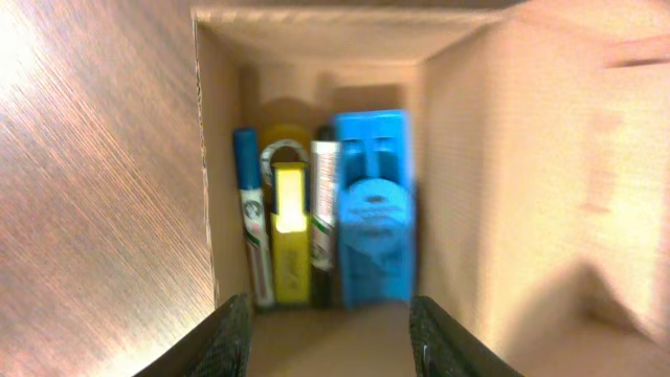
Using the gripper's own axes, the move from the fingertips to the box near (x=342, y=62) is 0.3 in to the right, 2.0 in up and 7.5 in forward.
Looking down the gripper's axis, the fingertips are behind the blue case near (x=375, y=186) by 5.7 in.
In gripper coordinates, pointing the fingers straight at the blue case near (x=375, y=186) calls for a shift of 1.2 in to the right and 1.1 in down.
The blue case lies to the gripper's right.
